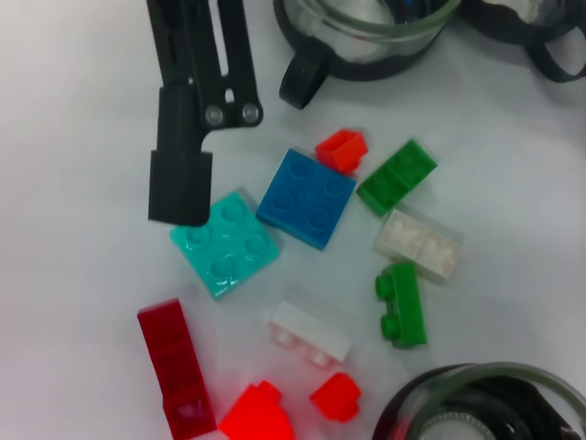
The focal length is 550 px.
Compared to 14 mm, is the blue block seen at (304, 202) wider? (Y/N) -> Y
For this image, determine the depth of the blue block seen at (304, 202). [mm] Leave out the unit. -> 222
